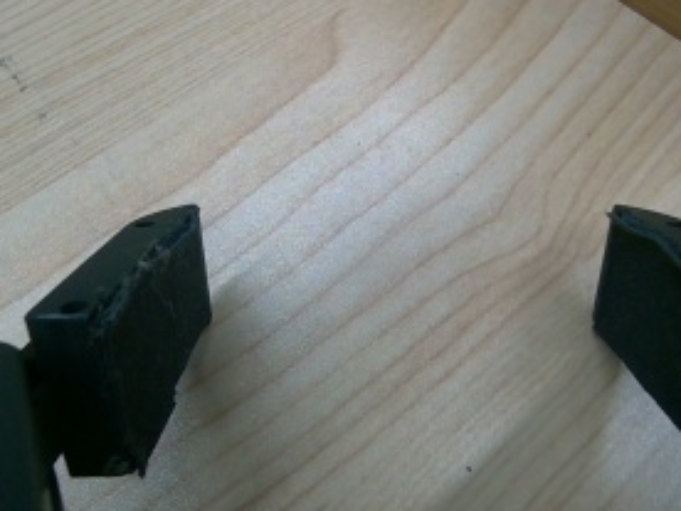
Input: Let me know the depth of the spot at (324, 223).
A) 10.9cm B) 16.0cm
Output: A)
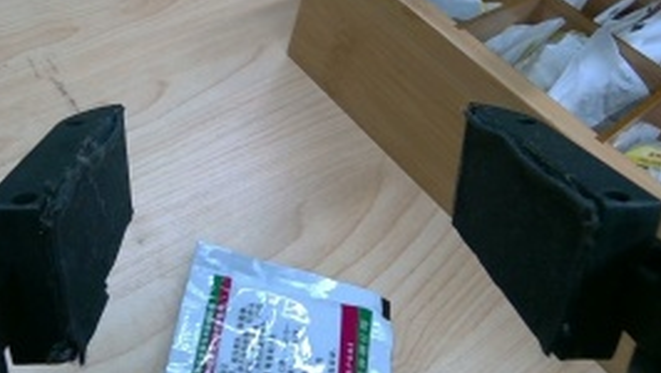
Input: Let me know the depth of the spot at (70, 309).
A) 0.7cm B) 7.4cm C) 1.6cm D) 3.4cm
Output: B)
